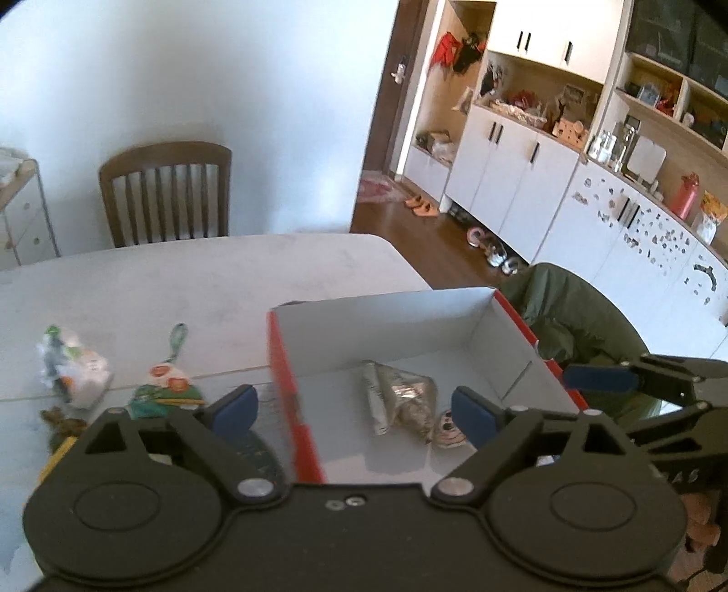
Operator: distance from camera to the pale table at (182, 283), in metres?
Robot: 0.468 metres
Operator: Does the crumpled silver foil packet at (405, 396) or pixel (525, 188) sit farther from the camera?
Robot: pixel (525, 188)
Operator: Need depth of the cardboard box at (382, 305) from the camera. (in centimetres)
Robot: 36.4 centimetres
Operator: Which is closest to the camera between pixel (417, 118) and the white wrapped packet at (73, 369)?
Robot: the white wrapped packet at (73, 369)
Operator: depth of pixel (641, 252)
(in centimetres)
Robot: 126.1 centimetres
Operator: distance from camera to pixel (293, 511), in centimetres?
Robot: 5.4 centimetres
